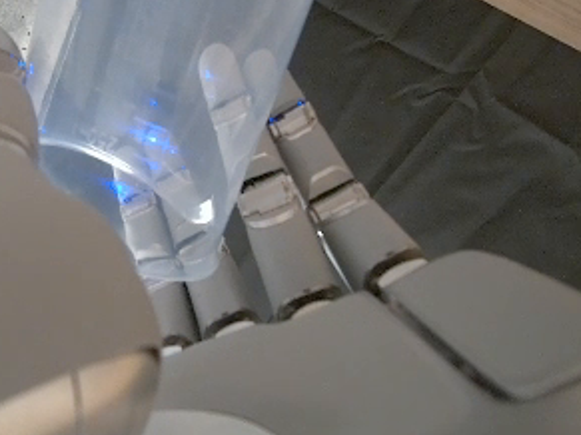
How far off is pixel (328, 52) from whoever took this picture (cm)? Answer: About 64.2cm
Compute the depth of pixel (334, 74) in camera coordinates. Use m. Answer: About 0.637m
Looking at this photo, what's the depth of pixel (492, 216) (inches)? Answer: About 21.7in
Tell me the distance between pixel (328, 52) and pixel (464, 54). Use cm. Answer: About 15.9cm
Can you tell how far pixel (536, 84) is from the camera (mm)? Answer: About 548mm
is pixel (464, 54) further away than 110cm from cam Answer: No
